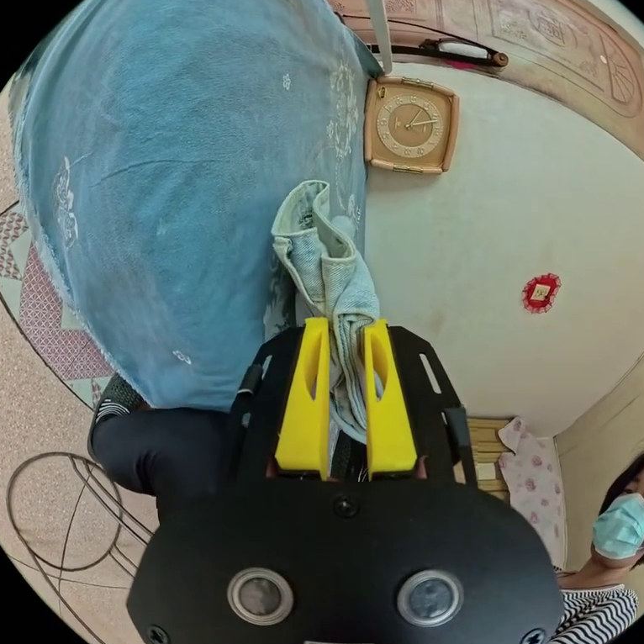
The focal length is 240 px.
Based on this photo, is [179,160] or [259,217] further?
[259,217]

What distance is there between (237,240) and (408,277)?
1020mm

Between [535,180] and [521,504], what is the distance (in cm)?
208.4

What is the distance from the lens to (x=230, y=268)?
17.9 centimetres

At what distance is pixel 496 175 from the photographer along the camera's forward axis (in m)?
0.656

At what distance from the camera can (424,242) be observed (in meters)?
0.935

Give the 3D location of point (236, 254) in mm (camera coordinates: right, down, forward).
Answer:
(-70, -54, 181)

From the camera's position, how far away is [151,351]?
0.211m

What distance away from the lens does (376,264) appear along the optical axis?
107.1 centimetres

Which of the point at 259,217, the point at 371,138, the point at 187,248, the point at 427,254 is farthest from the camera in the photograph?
the point at 427,254

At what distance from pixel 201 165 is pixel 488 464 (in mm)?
2212

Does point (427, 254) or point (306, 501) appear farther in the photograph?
point (427, 254)

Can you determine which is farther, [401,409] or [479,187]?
[479,187]

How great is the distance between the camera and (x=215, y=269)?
165 mm

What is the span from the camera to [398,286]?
1110mm

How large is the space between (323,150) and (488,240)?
2.865 ft

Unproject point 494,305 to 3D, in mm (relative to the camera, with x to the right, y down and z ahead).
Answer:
(883, -91, 1006)

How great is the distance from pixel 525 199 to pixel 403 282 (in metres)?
0.690

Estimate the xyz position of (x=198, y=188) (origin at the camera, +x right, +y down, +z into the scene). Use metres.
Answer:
(-0.083, -0.087, 0.131)

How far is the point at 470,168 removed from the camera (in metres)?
0.681

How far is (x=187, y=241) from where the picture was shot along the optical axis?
0.140 meters

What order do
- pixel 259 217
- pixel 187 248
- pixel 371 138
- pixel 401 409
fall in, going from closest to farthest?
pixel 401 409
pixel 187 248
pixel 259 217
pixel 371 138

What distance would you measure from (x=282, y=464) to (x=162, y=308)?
6.23 inches
